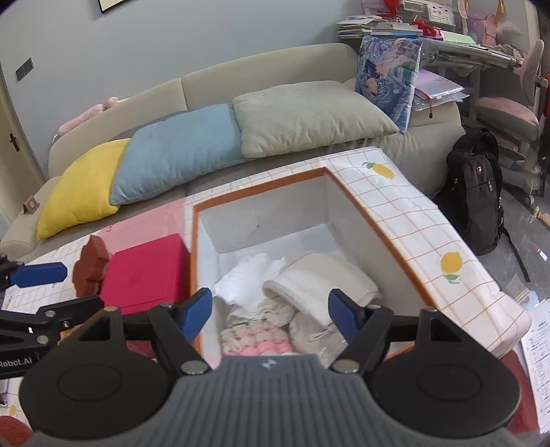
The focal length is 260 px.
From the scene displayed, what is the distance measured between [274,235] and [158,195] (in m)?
0.441

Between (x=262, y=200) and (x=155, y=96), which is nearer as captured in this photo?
(x=262, y=200)

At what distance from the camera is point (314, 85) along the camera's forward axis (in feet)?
2.666

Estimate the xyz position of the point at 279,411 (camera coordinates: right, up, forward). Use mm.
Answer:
(2, -35, 42)

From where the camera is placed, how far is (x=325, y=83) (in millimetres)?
821

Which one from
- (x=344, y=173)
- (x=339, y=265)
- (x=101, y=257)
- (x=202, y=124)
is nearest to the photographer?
(x=339, y=265)

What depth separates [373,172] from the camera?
562 mm

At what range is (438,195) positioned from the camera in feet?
2.657

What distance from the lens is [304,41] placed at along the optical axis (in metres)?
1.206

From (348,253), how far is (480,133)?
778 millimetres

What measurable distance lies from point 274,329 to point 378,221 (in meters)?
0.267

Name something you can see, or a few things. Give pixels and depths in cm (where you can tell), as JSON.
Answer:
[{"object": "checked cloth", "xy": [430, 234], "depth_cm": 38.7}, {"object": "brown scalloped block", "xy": [93, 265], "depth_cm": 37.3}, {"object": "black backpack", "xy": [474, 193], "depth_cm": 63.8}, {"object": "crumpled white cloth", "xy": [248, 279], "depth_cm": 36.3}, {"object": "orange-rimmed storage box", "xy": [378, 224]}, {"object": "clear plastic bag", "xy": [320, 337]}]

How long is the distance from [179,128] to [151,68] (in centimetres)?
81.6

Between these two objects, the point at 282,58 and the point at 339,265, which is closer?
the point at 339,265

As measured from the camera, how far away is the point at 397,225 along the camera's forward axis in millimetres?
415

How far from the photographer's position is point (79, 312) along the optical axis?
13.1cm

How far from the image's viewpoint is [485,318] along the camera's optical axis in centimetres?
24.8

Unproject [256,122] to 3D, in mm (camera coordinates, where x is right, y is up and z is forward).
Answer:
(-40, 296, 657)
